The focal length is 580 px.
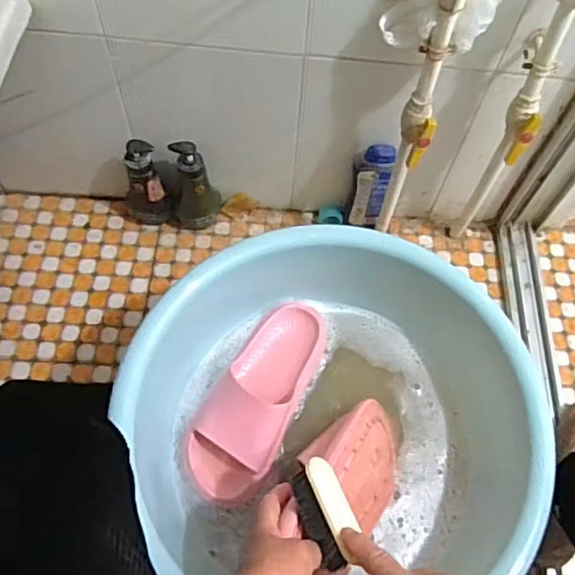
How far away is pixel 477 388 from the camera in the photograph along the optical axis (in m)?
0.704

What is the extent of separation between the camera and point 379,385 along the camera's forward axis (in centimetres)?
72.9

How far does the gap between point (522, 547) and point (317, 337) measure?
0.324 metres

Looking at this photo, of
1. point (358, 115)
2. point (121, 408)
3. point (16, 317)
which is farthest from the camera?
point (16, 317)

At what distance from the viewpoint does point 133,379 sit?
1.927 feet

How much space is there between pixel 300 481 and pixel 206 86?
59.4 centimetres

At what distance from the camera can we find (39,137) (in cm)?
95.9

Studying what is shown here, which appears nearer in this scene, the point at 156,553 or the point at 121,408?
the point at 156,553

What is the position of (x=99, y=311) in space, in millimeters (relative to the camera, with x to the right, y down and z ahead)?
(-302, 39, 952)

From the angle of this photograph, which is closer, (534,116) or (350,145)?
(534,116)

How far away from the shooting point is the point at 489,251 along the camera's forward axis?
1015 mm

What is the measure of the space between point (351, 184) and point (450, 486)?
1.624 feet

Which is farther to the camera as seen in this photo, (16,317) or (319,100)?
(16,317)

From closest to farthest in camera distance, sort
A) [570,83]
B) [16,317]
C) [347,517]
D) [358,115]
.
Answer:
[347,517] < [570,83] < [358,115] < [16,317]

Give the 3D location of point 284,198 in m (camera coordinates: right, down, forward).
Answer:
(-0.005, -0.160, 1.034)

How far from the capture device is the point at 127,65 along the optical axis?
0.775m

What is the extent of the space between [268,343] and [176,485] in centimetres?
19.5

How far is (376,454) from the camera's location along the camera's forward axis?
66.4cm

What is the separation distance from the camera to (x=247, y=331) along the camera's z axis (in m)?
0.750

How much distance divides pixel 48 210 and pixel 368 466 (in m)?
0.717

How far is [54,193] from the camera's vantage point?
1.048 metres

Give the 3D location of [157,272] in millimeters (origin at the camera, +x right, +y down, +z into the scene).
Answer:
(-218, -26, 989)

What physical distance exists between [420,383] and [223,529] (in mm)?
291
